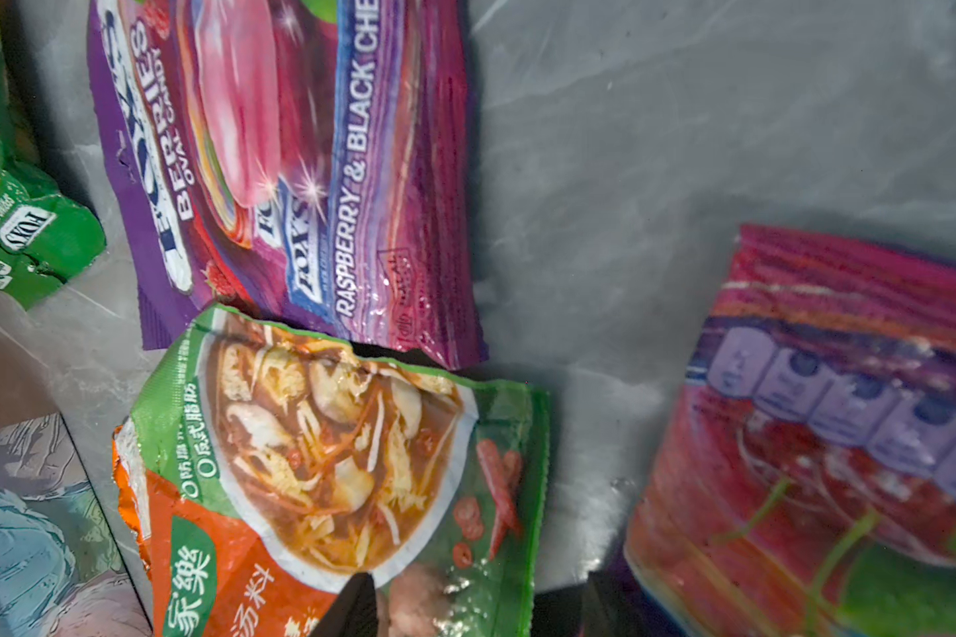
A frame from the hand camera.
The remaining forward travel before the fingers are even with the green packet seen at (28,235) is 6.5 in.
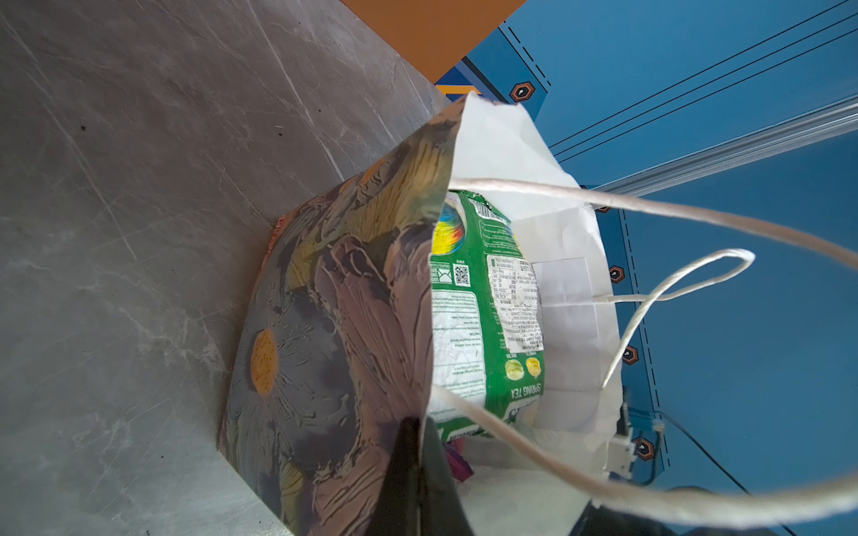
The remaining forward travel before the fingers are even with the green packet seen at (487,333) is 3.1 in.
